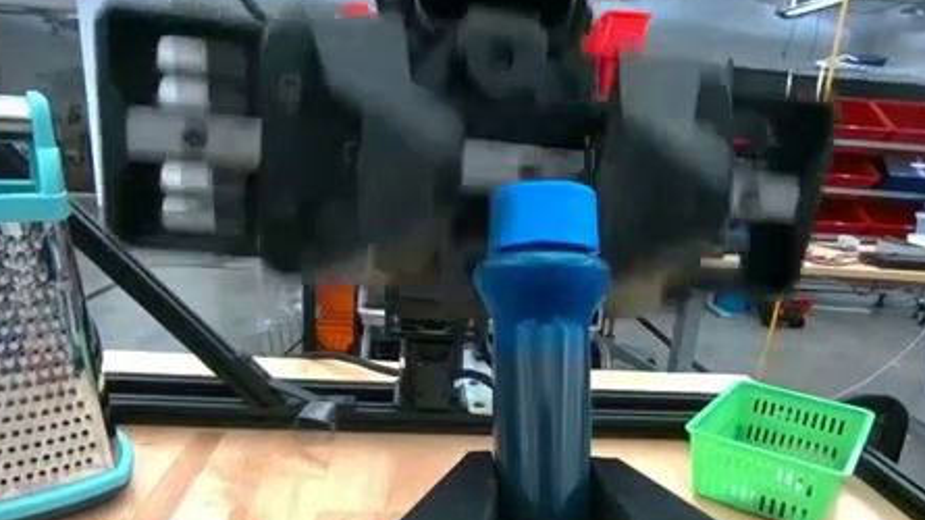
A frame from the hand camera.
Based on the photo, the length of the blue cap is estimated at 1.7 centimetres.
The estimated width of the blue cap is 1.1 centimetres.
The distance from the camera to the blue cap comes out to 10.2 centimetres.
